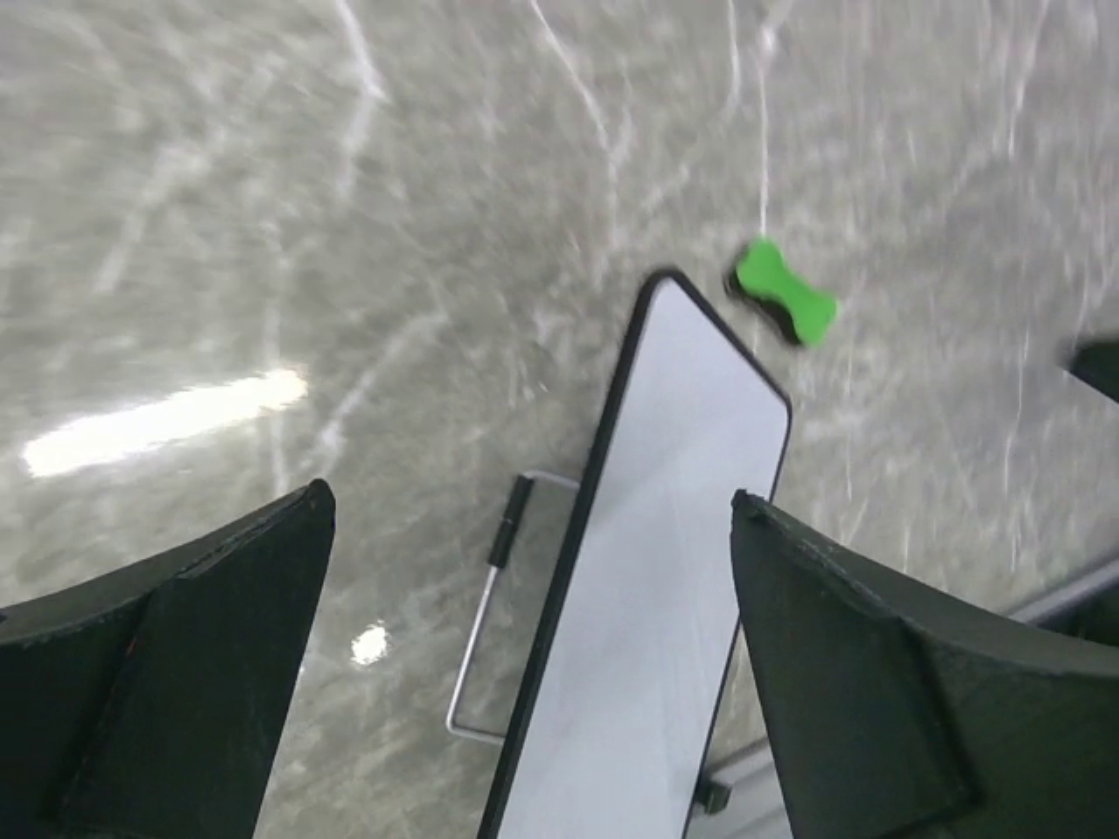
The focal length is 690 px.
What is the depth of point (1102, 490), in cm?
52.9
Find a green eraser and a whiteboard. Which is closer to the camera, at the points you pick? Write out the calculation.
Green eraser: at (763, 275), depth ≈ 42.2 cm
Whiteboard: at (607, 738), depth ≈ 29.0 cm
Depths: 29.0 < 42.2
Closer to the camera: whiteboard
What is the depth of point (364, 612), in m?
0.366
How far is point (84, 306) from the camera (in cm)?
33.3
